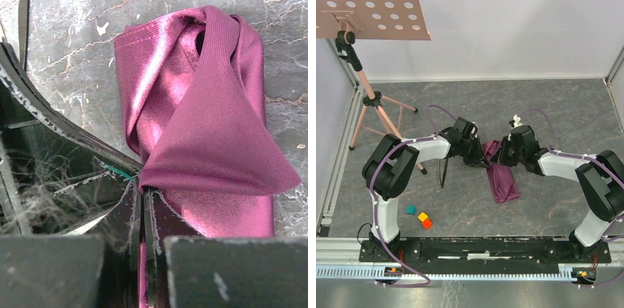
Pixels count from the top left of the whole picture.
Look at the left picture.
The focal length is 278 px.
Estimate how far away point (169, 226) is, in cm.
8.5
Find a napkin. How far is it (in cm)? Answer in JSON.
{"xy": [209, 128], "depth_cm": 12.8}
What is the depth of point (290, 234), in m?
0.143
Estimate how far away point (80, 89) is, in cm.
21.2
